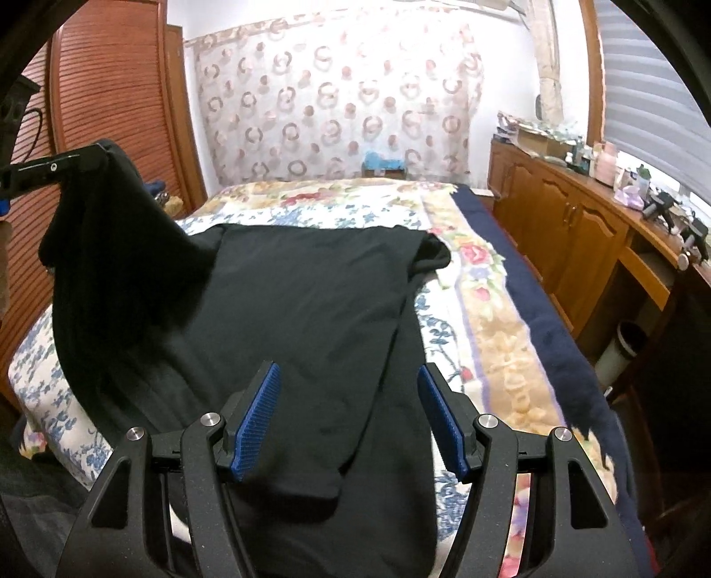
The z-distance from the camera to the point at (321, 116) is 69 inches.
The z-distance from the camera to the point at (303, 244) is 13 inches.
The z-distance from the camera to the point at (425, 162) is 74 inches.
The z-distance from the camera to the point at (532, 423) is 14 inches.
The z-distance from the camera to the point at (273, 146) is 76 inches.
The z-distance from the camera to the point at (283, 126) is 71 inches.
